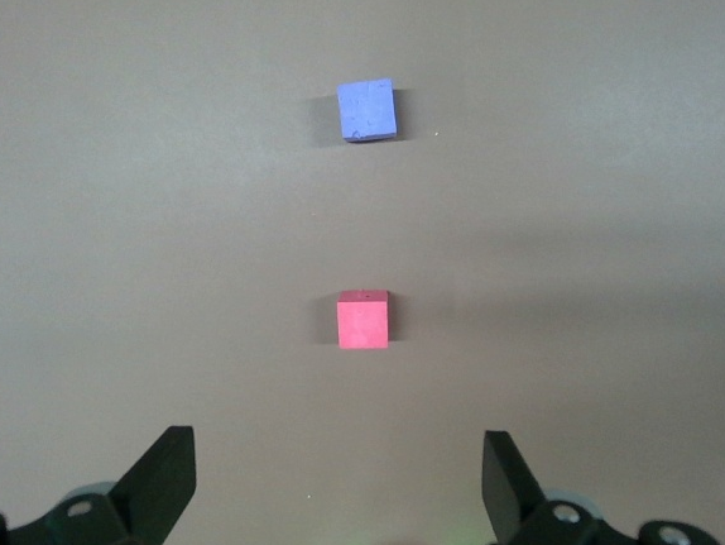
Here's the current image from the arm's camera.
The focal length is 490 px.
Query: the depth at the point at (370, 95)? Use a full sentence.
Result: The photo places the point at (370, 95) at a depth of 543 mm.
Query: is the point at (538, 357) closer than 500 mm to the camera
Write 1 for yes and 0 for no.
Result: 0
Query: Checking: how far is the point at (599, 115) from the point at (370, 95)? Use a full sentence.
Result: Between the point at (599, 115) and the point at (370, 95), the distance is 283 mm.
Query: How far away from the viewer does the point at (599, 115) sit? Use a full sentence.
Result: The estimated depth of the point at (599, 115) from the camera is 589 mm.
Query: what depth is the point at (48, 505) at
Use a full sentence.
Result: The point at (48, 505) lies at roughly 729 mm from the camera.
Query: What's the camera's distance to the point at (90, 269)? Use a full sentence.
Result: From where the picture was taken, the point at (90, 269) is about 658 mm away.
